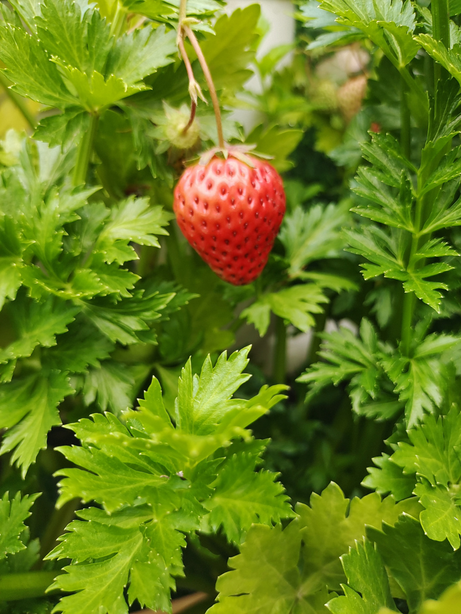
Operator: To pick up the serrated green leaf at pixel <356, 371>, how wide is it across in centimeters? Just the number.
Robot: 2.9
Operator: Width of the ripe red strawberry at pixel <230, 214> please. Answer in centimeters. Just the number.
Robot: 2.9
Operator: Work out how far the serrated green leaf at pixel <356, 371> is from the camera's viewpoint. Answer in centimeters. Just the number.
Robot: 18.0
